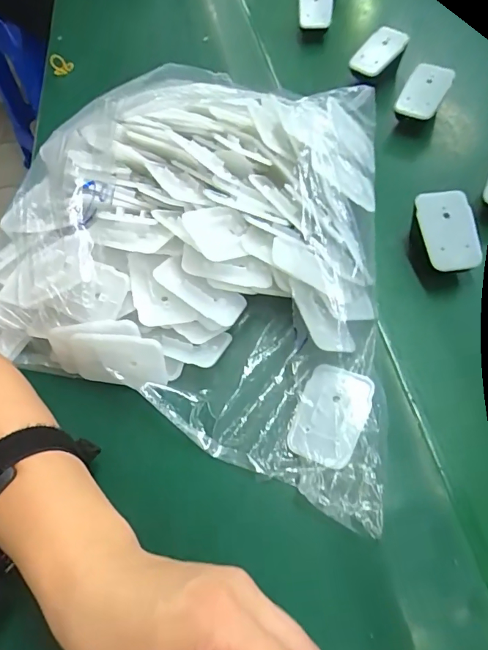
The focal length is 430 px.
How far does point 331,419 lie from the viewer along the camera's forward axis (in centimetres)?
29.0

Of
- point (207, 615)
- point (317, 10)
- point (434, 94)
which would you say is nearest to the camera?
point (207, 615)

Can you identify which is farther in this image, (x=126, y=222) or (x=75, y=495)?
(x=126, y=222)

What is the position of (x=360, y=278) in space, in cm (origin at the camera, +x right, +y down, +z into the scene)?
(8.9, -3.6, 32.9)

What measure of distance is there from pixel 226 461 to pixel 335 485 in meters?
0.07

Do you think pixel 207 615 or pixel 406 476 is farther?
pixel 406 476

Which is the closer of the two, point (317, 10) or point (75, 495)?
point (75, 495)

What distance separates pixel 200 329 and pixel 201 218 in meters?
0.08

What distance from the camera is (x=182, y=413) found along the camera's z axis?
0.967ft

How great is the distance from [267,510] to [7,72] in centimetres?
138.3

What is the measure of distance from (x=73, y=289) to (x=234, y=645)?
236 millimetres

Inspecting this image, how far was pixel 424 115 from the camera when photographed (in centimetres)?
44.1

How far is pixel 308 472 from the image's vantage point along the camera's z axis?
27.7 centimetres

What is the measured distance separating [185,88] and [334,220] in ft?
0.56

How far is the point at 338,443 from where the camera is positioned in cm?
28.1

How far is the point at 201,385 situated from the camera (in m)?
0.31

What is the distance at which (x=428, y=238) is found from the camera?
1.093 ft

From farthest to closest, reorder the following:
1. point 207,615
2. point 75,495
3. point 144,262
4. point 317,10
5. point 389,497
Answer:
point 317,10 > point 144,262 > point 389,497 > point 75,495 > point 207,615

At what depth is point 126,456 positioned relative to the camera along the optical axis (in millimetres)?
302

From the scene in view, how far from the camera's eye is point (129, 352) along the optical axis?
0.30m

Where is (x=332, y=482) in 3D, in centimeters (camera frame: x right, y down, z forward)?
(5.6, 10.0, 27.2)

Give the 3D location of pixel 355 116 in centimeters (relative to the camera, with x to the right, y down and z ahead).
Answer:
(9.5, -17.8, 36.6)

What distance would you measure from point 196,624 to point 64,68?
63.7cm
